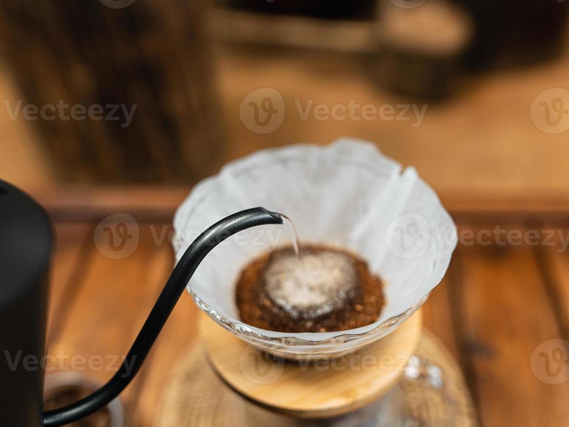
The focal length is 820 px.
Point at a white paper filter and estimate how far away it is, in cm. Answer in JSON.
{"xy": [321, 216], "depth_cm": 37.6}
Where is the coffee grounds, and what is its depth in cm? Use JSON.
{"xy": [308, 301], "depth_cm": 33.6}
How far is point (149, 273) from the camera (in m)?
0.472
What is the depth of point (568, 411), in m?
0.401
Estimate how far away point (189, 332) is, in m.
0.442
